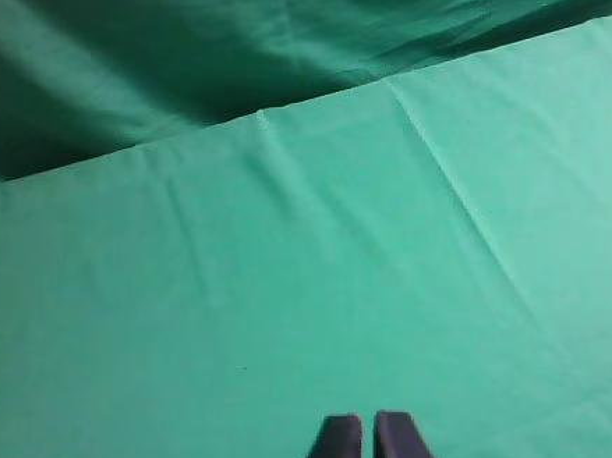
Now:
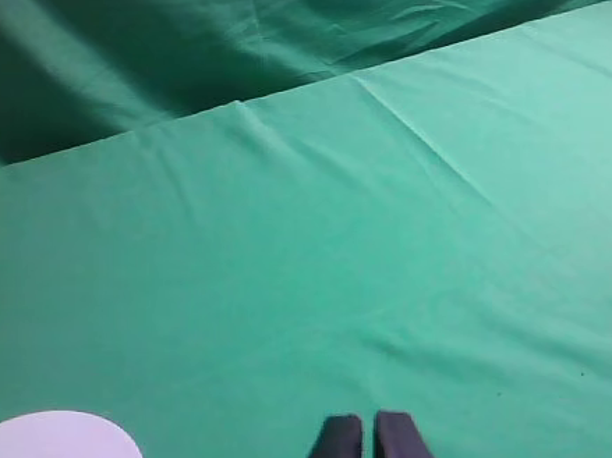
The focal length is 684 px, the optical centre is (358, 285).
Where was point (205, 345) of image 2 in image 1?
out of view
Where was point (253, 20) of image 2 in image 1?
[282, 17]
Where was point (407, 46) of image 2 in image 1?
[458, 38]
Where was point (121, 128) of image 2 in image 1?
[130, 139]
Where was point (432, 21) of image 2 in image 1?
[489, 11]
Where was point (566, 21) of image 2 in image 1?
out of view
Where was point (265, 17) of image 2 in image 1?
[297, 13]
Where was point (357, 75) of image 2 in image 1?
[396, 85]
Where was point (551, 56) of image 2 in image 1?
out of view
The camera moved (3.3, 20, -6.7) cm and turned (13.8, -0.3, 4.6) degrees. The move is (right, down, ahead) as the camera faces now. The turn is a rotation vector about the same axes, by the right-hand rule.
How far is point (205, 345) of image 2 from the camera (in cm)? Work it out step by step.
Match in image 1: out of view, so can't triangulate
Depth ~ 46.1 cm
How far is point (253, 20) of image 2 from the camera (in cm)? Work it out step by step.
Match in image 1: (282, 17)
Lens distortion: small
With the camera's turn undone = (282, 17) rotated by (-13.8, 0.3, -4.6) degrees = (276, 200)
Shift in y = 200 - 20 = 180 px
Pixels from centre = 200 - 285 = -85 px
Depth = (focal length * move down - pixels from centre * move ahead) / shift = (684 * 20 - (-85) * (-6.7)) / 180 = (13680 - 569.5) / 180 = 13110.5 / 180 = 72.8 cm
